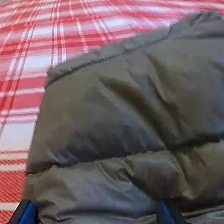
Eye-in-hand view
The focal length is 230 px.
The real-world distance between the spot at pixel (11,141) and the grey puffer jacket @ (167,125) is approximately 0.157 metres.
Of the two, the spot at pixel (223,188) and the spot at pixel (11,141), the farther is the spot at pixel (11,141).
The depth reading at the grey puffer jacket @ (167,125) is 0.114 metres.
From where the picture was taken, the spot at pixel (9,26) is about 0.554 metres away.
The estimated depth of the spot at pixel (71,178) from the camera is 0.107 metres.
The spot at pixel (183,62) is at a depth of 0.121 metres.
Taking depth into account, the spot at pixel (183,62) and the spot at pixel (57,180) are 0.092 metres apart.
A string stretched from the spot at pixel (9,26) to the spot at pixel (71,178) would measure 0.584 metres.
